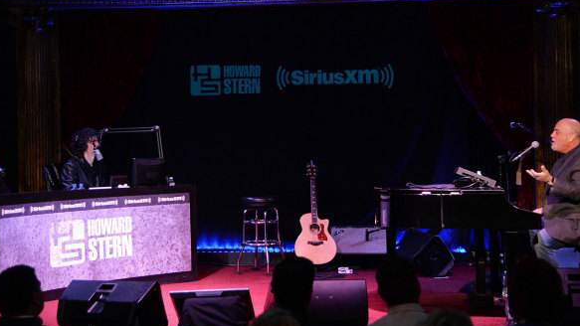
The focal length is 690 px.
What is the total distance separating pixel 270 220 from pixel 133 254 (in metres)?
2.22

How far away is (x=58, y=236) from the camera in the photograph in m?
6.67

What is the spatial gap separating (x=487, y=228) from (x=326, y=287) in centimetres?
195

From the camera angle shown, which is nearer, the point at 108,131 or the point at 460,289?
the point at 460,289

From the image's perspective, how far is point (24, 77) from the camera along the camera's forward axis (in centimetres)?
888

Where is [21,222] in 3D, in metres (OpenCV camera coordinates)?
(-2.52, 0.56, 6.45)

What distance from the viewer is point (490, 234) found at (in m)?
6.47

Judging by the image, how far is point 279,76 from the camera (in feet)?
30.0

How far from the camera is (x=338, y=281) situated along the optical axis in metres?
4.79

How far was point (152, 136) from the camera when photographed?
9.33 meters

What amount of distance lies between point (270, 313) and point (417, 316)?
0.92 m

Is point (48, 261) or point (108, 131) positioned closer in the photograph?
point (48, 261)

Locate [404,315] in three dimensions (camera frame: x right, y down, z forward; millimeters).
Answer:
(515, 687, 3086)

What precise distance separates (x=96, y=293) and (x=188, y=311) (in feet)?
2.15

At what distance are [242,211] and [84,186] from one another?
2287 mm

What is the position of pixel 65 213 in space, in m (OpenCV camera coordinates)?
(-2.20, 0.49, 6.73)

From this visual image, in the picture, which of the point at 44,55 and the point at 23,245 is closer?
the point at 23,245

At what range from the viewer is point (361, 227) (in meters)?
8.60

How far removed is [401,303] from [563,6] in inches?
241

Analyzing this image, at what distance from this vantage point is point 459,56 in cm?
866

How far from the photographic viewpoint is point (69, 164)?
7791mm
